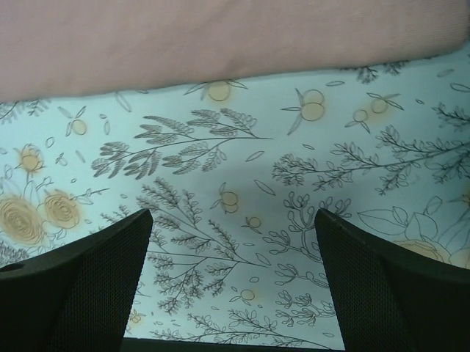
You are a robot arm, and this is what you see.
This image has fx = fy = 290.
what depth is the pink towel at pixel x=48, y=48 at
It's roughly 15.7 cm from the lens.
